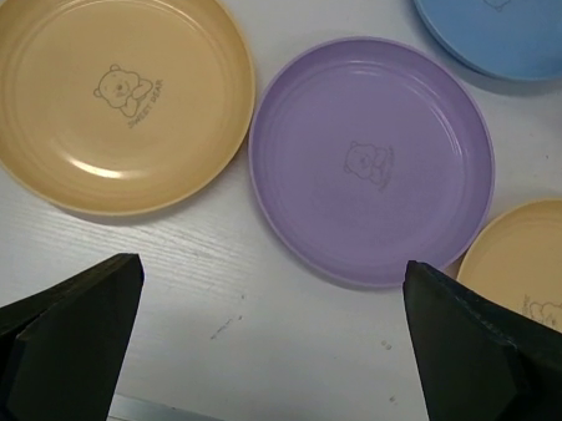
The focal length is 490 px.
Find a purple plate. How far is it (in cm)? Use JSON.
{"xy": [373, 155], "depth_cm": 40.3}
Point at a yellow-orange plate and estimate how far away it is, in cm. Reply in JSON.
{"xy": [112, 80], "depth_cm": 37.4}
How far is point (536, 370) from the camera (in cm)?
7.0
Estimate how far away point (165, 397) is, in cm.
34.9
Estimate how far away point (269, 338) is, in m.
0.37
